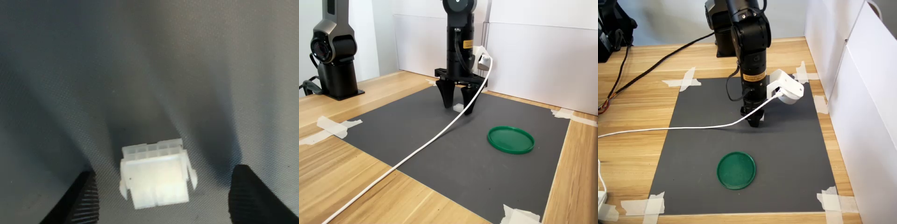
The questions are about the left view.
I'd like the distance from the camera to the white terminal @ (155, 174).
112 millimeters
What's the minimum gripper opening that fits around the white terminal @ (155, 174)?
30 millimeters
